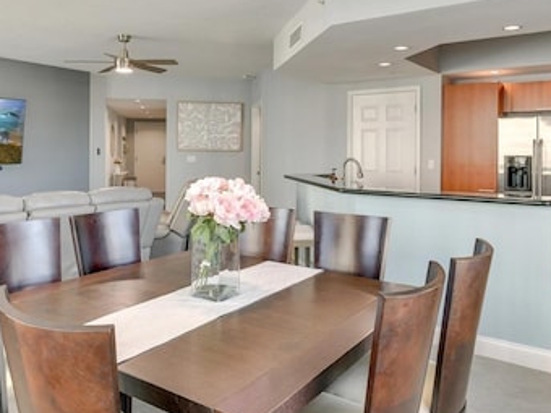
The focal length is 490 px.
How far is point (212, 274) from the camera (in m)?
1.903
